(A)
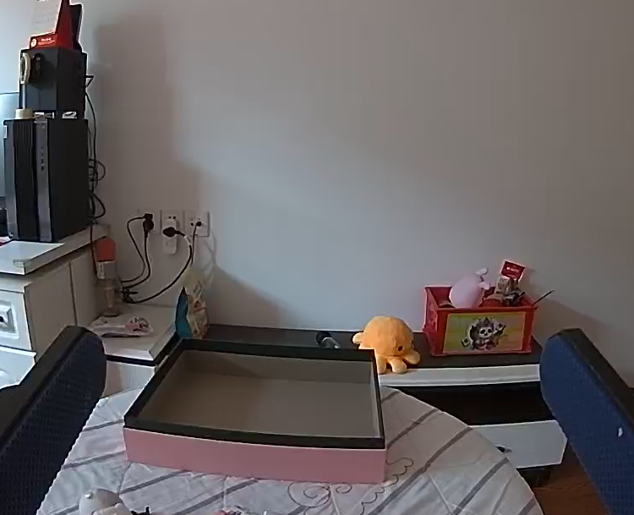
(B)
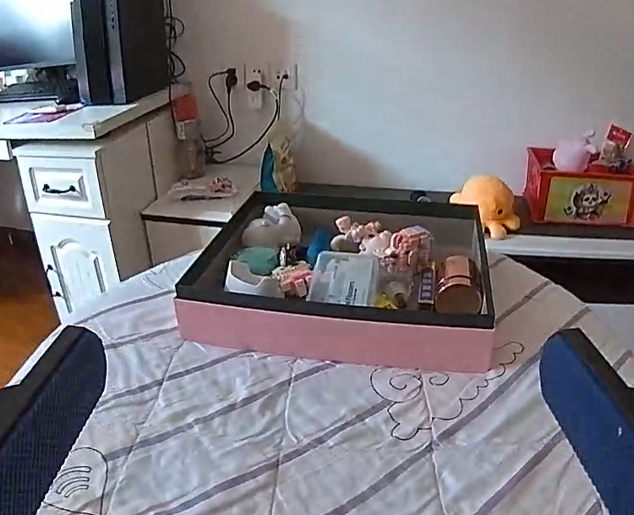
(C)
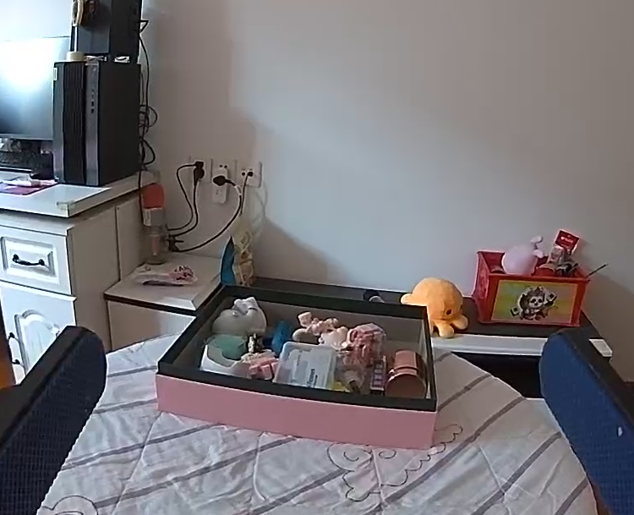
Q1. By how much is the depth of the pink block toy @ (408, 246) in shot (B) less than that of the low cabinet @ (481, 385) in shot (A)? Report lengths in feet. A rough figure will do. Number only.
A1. 3

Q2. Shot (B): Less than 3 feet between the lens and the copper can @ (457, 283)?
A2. yes

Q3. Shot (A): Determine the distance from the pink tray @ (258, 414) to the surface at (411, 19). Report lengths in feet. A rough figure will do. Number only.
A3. 5

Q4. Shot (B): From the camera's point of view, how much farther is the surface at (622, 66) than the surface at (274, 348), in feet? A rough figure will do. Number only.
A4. 3

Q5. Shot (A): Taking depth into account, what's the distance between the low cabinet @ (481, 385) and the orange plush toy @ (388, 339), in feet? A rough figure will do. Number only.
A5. 1

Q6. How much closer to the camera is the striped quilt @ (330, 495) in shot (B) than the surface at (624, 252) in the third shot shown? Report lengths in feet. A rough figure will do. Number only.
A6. 4

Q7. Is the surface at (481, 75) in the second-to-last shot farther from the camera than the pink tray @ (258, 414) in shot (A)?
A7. yes

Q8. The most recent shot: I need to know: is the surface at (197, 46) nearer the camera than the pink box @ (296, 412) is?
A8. no

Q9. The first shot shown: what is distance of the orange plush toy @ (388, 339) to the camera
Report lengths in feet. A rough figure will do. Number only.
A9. 5

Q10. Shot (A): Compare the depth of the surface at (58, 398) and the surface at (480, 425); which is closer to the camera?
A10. surface at (58, 398)

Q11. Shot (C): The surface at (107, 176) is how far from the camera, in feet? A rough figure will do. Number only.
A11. 5

